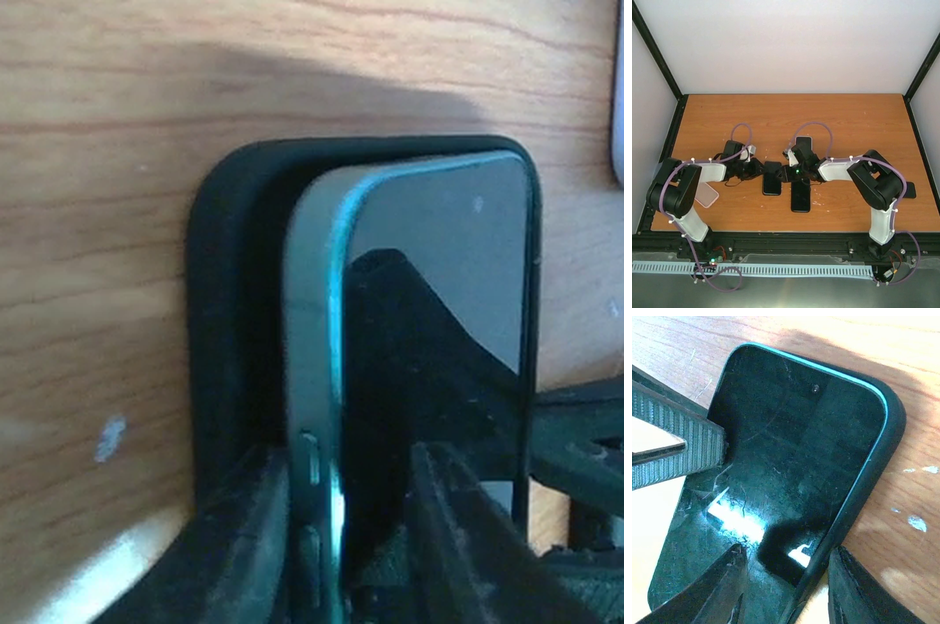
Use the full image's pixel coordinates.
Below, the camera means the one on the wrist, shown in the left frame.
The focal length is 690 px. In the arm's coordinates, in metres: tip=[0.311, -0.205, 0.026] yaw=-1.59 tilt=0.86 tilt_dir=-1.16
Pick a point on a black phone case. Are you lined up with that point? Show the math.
Black phone case: pixel (231, 323)
Where the gripper would land if lowered straight down: (349, 487)
Error right in the image ≈ -0.013 m
Error up in the image ≈ 0.024 m
Image right, in the arm's axes = (cos(yaw), sin(yaw)) = (cos(-1.59), sin(-1.59)) = (-0.019, -1.000)
Image up, in the arm's axes = (-sin(yaw), cos(yaw)) = (1.000, -0.019)
Move = error right × image right + error up × image up = -0.013 × (-0.019, -1.000) + 0.024 × (1.000, -0.019) = (0.024, 0.013) m
Target = tip + move = (0.311, -0.205) + (0.024, 0.013) = (0.335, -0.192) m
Distance to move = √(0.024² + 0.013²) = 0.027 m
Lined up (within 0.02 m)? 0.027 ≥ 0.02, so no
